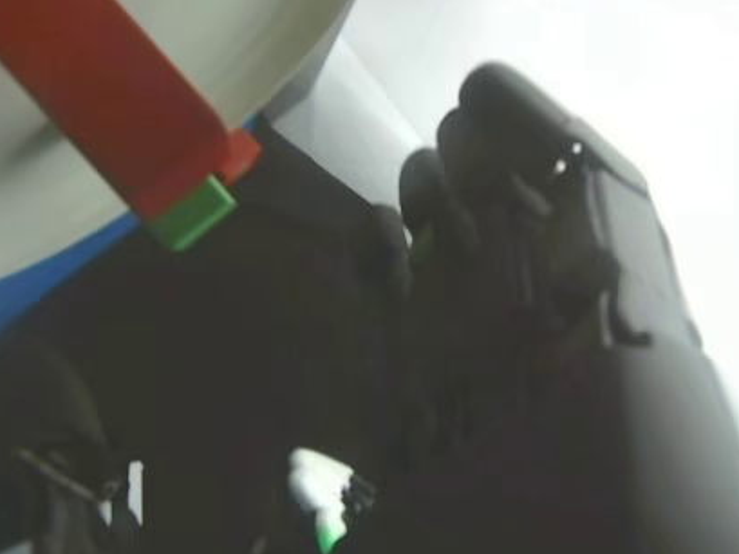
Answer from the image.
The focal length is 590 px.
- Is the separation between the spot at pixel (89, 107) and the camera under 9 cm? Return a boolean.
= false
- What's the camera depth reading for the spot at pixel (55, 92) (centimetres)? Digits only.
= 13.5
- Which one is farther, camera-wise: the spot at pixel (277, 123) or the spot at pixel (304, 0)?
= spot at pixel (277, 123)
